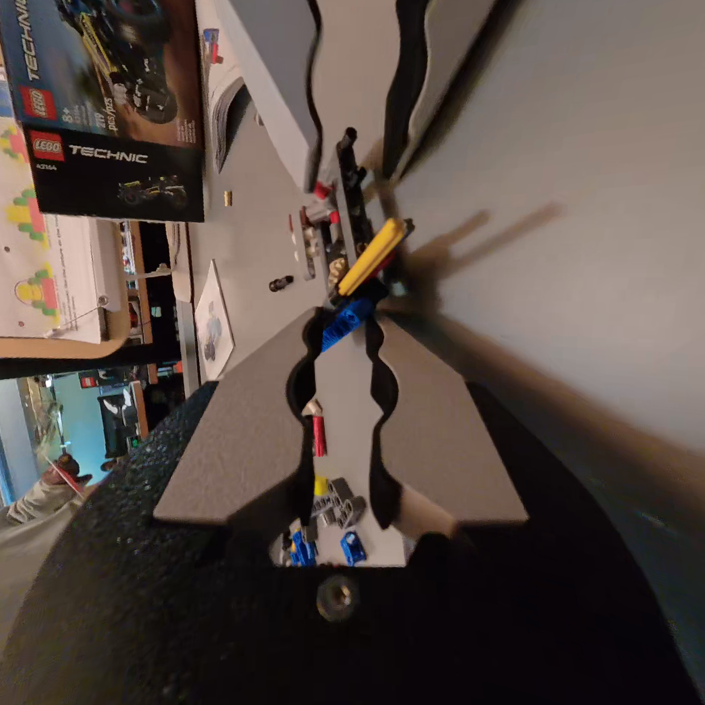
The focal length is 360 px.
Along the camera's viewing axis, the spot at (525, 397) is 10.2 centimetres out.
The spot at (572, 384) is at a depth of 9.2 centimetres.
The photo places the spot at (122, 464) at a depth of 7.2 centimetres.
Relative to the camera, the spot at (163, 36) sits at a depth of 31.1 centimetres.
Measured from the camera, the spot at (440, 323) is 12.6 centimetres away.
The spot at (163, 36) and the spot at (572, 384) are 42.3 centimetres apart.
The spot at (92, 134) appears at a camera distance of 30.3 centimetres.
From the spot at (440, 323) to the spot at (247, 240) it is 20.8 centimetres.
